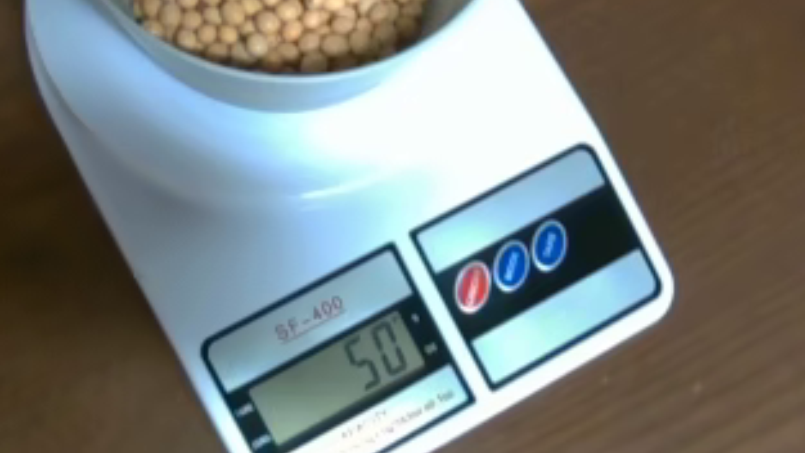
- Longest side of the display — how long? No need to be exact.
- 5 centimetres
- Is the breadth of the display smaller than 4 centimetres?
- yes
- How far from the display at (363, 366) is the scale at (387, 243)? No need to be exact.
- 4 centimetres
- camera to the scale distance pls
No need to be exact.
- 26 centimetres
